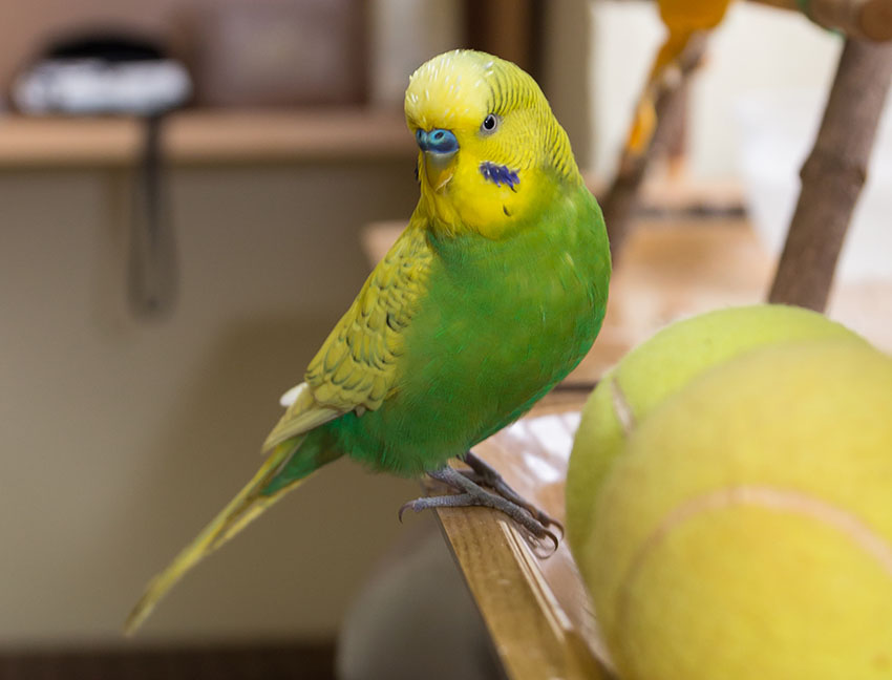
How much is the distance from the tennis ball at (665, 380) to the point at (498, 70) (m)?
About 0.068 m, straight-line.

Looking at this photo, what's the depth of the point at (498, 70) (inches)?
Depth: 12.2 in.

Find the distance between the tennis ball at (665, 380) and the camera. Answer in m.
The camera is 0.309 m from the tennis ball at (665, 380).

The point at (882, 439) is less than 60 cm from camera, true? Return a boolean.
True

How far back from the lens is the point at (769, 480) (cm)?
Looks like 26.4 cm.

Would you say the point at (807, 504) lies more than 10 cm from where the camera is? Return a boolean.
True

